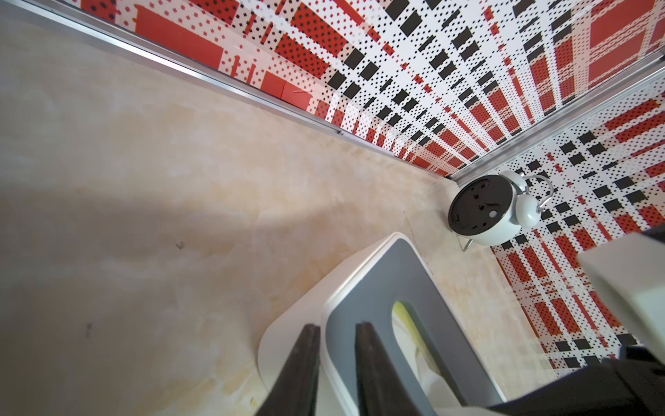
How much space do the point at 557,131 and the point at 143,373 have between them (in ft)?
2.553

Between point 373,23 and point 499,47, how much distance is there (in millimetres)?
212

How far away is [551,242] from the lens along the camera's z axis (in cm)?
54.7

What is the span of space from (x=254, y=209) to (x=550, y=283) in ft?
2.259

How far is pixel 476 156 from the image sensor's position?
61.1 centimetres

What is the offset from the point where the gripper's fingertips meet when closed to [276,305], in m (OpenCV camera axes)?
(-0.040, 0.012, 0.061)

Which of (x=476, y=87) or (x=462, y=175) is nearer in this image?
(x=476, y=87)

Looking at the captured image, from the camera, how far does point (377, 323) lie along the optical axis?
0.395 feet

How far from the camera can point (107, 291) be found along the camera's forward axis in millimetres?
107

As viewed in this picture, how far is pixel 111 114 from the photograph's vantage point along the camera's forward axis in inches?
5.58

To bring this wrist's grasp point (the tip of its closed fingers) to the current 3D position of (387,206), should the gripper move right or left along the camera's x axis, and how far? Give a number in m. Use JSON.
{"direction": "right", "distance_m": 0.070}

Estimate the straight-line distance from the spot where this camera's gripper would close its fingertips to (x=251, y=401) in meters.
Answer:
0.071

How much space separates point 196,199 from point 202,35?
0.170 metres

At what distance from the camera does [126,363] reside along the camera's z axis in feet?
0.331

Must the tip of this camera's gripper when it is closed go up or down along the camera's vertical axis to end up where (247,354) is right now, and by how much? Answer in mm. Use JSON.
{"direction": "down", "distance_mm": 28}

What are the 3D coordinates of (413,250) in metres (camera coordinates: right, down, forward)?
(0.061, 0.033, 0.184)

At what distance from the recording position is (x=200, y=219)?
0.149 m

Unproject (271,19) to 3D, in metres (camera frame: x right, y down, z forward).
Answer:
(-0.064, -0.174, 0.234)

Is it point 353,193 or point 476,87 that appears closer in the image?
point 353,193

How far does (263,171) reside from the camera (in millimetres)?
202

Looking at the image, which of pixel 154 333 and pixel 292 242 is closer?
pixel 154 333

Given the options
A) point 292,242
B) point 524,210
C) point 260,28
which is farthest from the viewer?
point 524,210

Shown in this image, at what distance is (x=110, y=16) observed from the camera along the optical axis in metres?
0.188

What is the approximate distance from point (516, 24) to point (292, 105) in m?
0.315

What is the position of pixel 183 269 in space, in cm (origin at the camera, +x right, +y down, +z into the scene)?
(-8.5, 3.3, 13.1)

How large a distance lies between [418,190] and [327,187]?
0.776 feet

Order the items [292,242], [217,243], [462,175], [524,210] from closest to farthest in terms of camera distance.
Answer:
[217,243] → [292,242] → [524,210] → [462,175]
